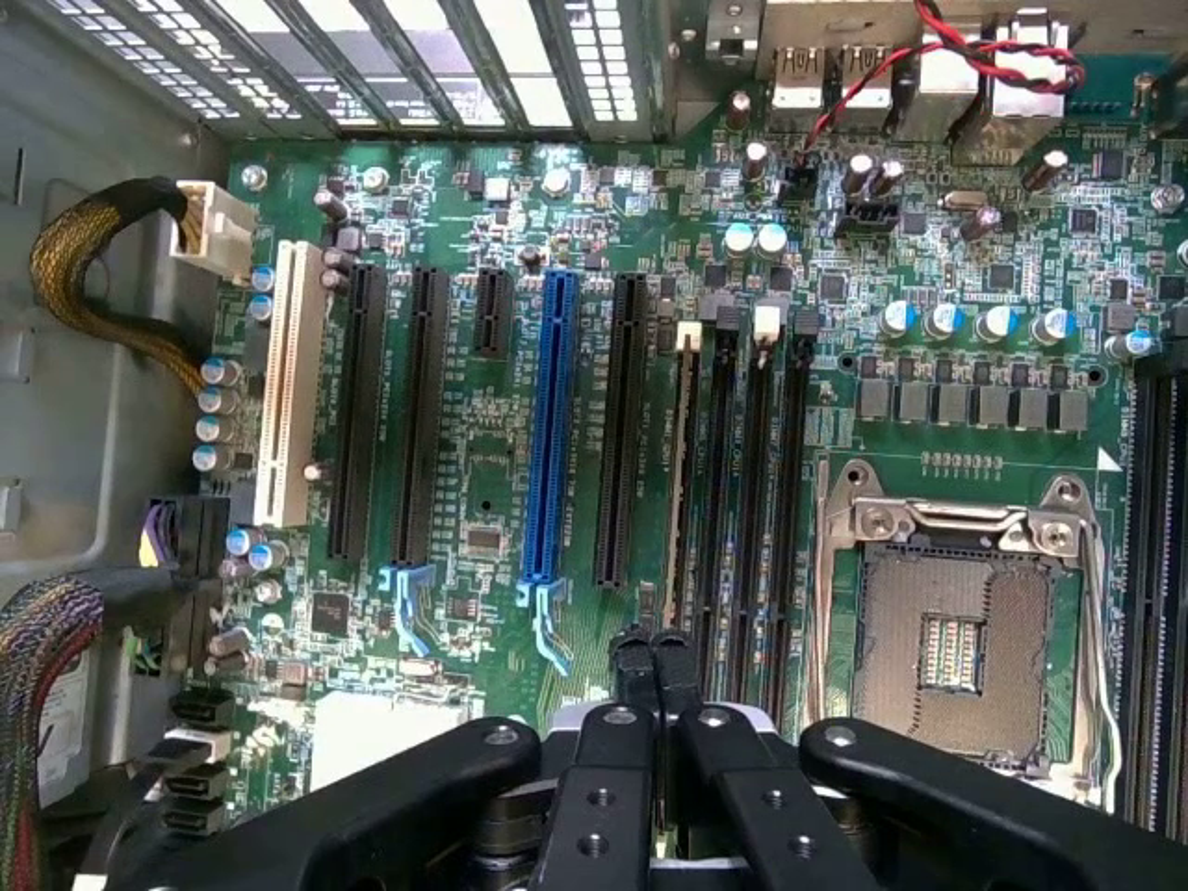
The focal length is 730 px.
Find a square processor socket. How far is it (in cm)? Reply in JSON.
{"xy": [955, 620], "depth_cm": 20.0}
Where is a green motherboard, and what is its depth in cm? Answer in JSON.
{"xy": [810, 444], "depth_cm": 20.9}
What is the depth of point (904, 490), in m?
0.20
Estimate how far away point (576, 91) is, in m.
0.19
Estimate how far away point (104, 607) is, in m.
0.16
